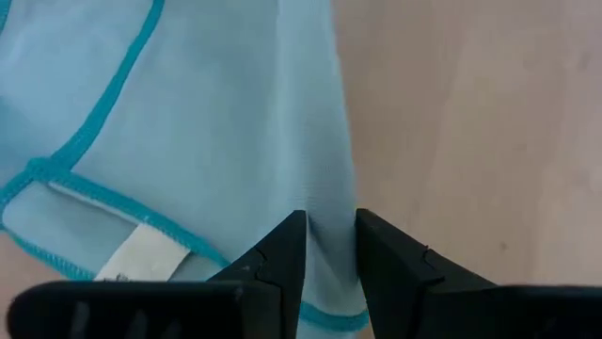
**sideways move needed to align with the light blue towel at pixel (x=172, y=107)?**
left by 77 mm

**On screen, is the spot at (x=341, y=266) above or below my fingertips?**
below

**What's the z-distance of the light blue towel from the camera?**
~155 mm

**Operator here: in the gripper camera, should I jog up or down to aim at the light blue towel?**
up

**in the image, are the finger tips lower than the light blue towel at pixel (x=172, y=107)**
yes

